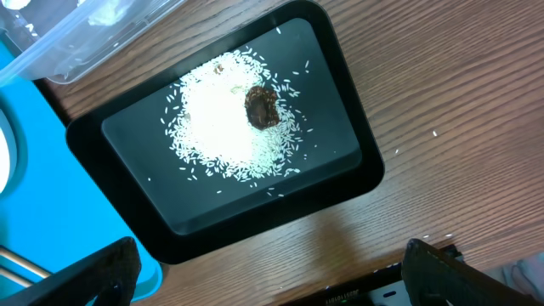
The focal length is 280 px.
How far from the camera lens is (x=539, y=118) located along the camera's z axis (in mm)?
281

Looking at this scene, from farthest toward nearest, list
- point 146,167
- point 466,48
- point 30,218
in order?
point 30,218 > point 146,167 > point 466,48

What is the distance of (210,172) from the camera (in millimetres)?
315

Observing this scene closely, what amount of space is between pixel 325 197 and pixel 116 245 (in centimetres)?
24.3

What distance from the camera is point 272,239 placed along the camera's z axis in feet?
1.141

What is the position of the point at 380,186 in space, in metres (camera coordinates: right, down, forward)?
(0.127, 0.040, 0.315)

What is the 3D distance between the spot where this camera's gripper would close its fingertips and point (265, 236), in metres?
0.263

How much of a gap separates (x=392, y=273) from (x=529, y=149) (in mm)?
205

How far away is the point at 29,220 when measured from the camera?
1.149 feet

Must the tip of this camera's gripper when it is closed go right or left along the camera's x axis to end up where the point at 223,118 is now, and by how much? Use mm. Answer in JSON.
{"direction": "left", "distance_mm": 48}

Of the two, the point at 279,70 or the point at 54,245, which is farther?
the point at 54,245

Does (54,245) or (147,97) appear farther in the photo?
(54,245)

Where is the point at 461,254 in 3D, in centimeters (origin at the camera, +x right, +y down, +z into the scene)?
(23.2, 12.5, 33.1)

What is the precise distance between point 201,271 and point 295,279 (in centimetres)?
12.8

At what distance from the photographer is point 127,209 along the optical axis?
12.07 inches

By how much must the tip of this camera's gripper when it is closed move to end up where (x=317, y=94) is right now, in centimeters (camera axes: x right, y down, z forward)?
(4.9, -9.3, 18.5)

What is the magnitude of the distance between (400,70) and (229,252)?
0.293m

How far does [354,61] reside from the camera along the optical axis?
0.269 m

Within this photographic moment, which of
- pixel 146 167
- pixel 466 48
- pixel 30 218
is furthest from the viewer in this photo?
pixel 30 218

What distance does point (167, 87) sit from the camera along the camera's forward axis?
0.284 meters

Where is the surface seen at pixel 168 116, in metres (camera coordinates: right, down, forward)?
(-0.108, -0.038, 0.294)

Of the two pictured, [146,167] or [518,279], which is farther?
[518,279]

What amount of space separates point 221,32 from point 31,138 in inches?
9.77

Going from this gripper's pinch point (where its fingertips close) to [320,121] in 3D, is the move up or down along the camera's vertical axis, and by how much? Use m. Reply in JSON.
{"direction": "up", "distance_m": 0.067}

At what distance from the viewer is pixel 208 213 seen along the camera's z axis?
0.336 metres

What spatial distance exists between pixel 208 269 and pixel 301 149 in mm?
211

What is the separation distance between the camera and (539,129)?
11.23 inches
